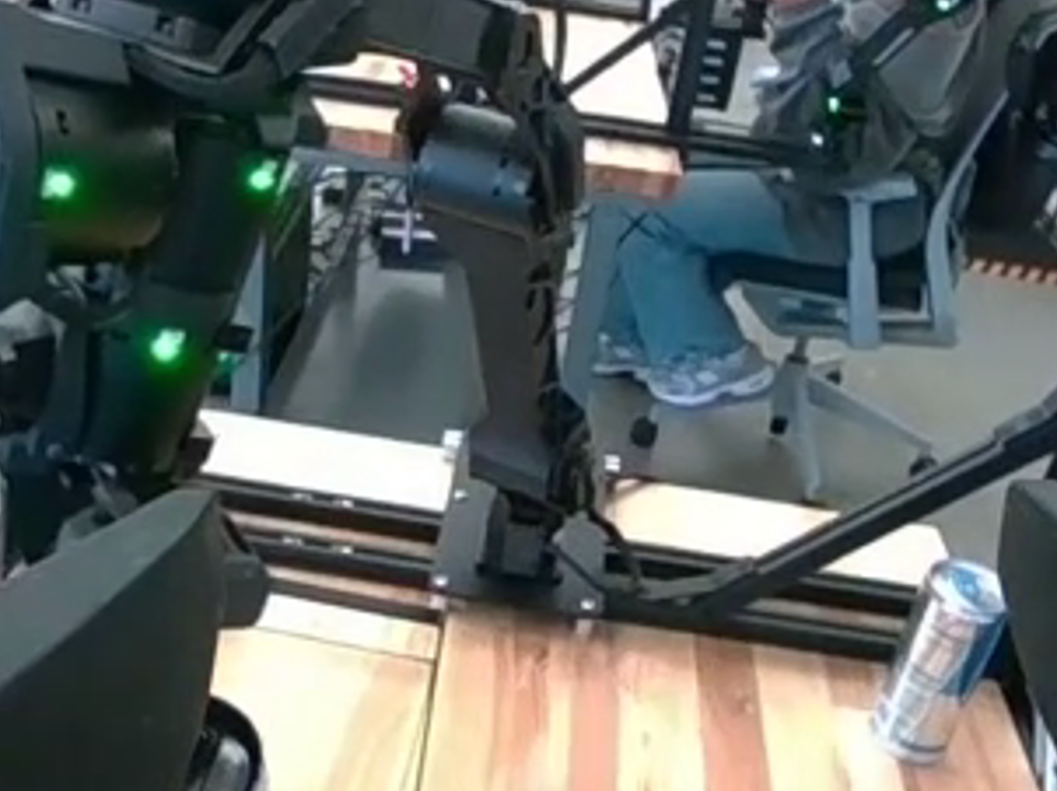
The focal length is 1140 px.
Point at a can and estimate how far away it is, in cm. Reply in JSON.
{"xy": [953, 635], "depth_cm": 71.8}
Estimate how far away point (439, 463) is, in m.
0.979
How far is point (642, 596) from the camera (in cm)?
84.7
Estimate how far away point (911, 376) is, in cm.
304.0
